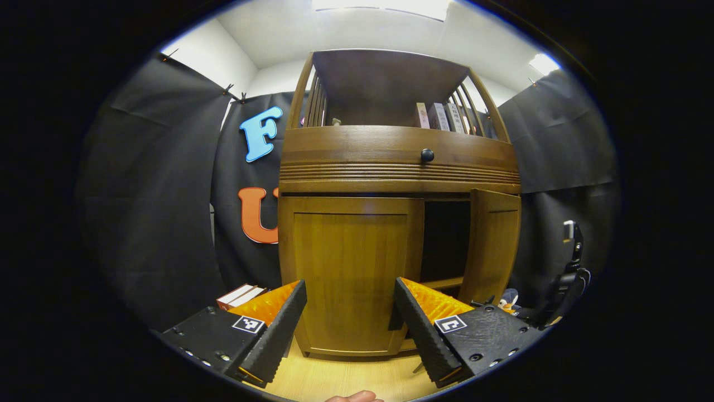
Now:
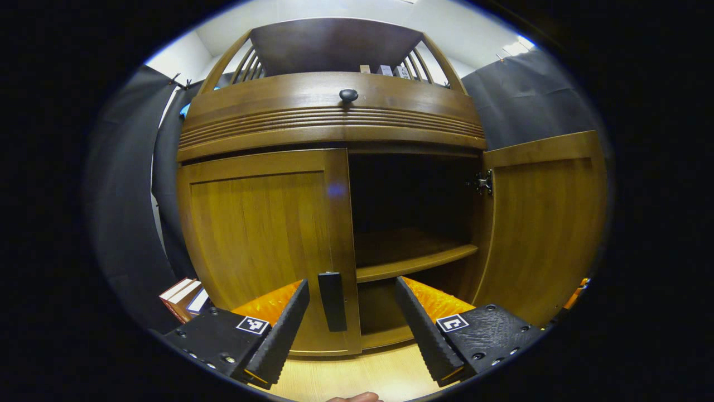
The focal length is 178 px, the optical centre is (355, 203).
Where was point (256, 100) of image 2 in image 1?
[352, 149]
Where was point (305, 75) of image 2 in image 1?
[387, 129]
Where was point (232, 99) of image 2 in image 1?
[327, 142]
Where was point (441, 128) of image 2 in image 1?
[490, 180]
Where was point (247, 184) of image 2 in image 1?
[349, 220]
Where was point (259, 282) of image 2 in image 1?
[341, 293]
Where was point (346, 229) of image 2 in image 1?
[416, 256]
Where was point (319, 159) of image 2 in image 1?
[405, 206]
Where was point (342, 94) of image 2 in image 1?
[422, 153]
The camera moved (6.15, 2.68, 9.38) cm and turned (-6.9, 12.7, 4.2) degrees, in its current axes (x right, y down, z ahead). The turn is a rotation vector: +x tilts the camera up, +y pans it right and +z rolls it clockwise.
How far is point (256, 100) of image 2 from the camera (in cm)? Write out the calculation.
Match in image 1: (352, 149)
Lens distortion: too large to triangulate
Depth ≈ 18.7 cm
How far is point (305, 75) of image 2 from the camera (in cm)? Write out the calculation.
Match in image 1: (387, 129)
Lens distortion: too large to triangulate
Depth ≈ 20.1 cm
